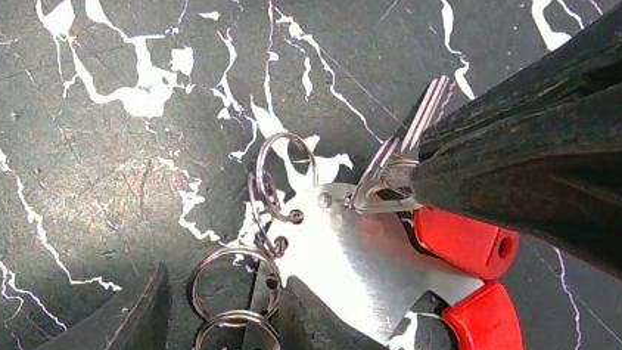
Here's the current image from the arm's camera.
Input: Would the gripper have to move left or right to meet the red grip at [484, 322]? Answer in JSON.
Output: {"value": "right"}
